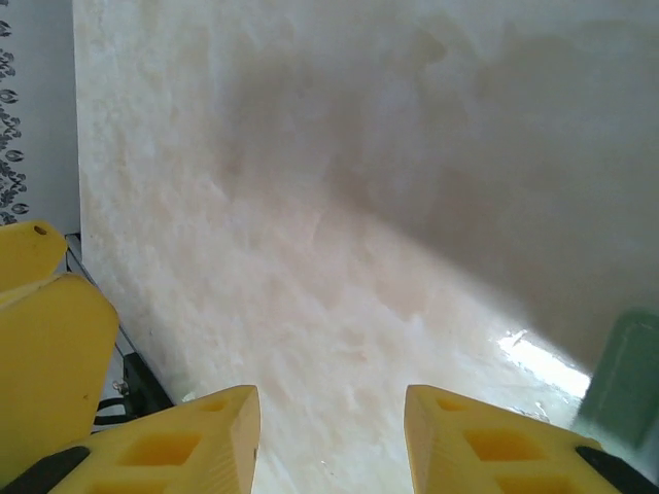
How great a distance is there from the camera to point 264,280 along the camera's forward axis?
7.75 inches

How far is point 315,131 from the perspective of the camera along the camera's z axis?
0.514 ft

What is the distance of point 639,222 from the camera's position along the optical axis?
0.089m

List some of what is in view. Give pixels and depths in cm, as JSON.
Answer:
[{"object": "flat sage-green wallet", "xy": [623, 381], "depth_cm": 9.0}]

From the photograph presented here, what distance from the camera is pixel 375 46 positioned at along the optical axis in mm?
132

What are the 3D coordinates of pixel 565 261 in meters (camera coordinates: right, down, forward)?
(0.059, 0.003, 0.101)

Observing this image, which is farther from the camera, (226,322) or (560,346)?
(226,322)

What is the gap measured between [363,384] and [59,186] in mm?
453

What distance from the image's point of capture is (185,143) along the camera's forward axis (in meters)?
0.233

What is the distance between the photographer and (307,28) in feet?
0.497

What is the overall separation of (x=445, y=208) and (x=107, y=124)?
30.5 centimetres

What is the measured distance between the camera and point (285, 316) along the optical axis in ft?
0.619

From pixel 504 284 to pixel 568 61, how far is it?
0.189 ft

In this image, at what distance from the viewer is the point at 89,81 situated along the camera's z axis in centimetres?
33.9

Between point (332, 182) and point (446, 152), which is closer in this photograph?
point (446, 152)

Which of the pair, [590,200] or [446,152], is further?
[446,152]

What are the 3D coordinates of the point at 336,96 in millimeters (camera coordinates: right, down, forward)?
(2, -56, 147)

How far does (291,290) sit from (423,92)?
0.100 metres
